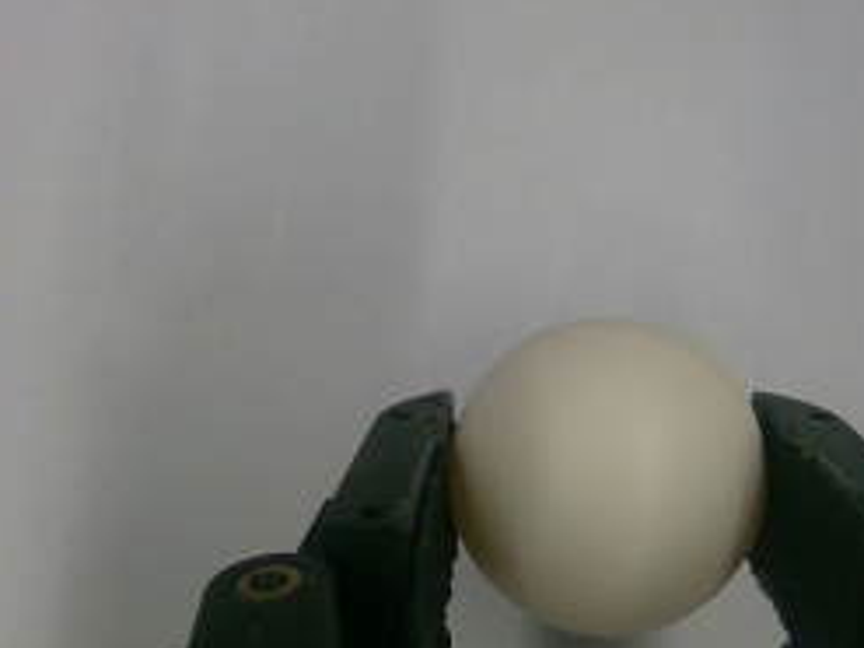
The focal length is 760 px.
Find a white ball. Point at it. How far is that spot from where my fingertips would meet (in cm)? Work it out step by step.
Where the fingertips would meet: at (600, 457), depth ≈ 11.4 cm
White ball: at (610, 474), depth ≈ 7.3 cm
Ahead = object depth − fingertip depth = 7.3 − 11.4 = -4.1 cm
Right of the fingertips ≈ -0.2 cm
Down from the fingertips ≈ -0.1 cm
Total distance = √(ahead² + right² + down²) = √((-4.1)² + (-0.2)² + (-0.1)²) = 4.1 cm
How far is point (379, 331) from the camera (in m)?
0.155
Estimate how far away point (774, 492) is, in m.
0.085
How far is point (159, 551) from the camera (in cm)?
15.4
